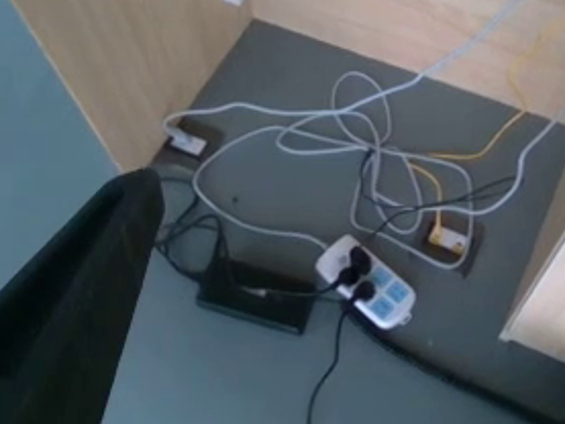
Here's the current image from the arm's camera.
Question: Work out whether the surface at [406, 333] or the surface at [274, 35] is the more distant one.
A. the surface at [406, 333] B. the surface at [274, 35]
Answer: B

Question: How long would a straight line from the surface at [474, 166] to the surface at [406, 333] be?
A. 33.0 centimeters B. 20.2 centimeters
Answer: A

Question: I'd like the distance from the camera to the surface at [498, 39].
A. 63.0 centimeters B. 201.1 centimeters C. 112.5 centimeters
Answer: C

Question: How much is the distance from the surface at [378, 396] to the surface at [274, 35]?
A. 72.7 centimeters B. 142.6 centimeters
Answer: A

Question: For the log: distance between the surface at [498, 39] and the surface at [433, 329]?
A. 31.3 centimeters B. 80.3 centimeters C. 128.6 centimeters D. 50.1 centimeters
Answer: D

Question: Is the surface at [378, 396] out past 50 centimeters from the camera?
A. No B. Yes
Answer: B

